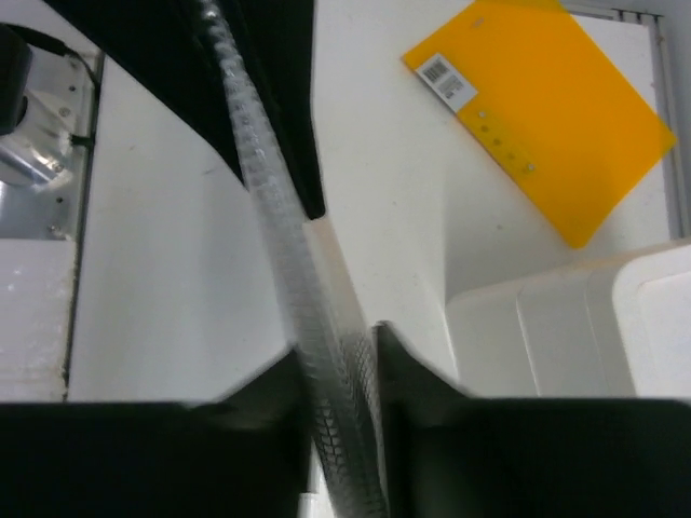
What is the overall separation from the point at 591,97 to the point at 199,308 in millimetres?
544

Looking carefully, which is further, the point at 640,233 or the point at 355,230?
the point at 640,233

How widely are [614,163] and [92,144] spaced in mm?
611

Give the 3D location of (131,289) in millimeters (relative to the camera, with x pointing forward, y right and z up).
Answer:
(422, -219, -28)

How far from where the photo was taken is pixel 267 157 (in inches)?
3.53

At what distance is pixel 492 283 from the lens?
491mm

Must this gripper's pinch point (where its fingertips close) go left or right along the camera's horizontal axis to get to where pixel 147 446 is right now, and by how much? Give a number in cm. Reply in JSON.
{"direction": "left", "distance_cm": 1.8}

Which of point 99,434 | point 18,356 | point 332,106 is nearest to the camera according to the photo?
point 99,434

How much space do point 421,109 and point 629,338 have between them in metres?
0.359

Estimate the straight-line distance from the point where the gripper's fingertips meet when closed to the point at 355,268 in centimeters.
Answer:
31.8

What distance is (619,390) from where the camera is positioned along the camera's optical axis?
24.4 centimetres

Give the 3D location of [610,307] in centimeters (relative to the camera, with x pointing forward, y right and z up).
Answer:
(23.9, 14.8, -2.6)

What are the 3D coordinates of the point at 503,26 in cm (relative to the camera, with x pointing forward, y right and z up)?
(53.6, 19.5, 30.0)

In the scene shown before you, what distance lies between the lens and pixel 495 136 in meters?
0.506

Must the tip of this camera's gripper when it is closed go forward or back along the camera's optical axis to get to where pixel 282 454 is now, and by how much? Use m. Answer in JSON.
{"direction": "back", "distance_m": 0.054}

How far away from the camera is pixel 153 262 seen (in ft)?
1.409

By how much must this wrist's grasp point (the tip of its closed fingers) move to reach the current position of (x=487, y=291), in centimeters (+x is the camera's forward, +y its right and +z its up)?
(24.6, 12.9, -0.5)

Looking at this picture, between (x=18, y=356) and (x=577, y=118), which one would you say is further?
(x=577, y=118)

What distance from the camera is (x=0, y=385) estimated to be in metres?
0.385

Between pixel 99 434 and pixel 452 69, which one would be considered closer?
pixel 99 434

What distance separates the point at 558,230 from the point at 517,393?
0.803ft

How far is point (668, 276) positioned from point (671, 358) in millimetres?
48

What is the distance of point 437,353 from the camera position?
1.536 ft

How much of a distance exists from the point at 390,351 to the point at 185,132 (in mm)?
417

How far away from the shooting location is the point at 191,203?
1.458 feet

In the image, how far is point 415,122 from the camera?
50.3 cm

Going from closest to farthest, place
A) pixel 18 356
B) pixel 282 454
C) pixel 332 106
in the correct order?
pixel 282 454
pixel 18 356
pixel 332 106
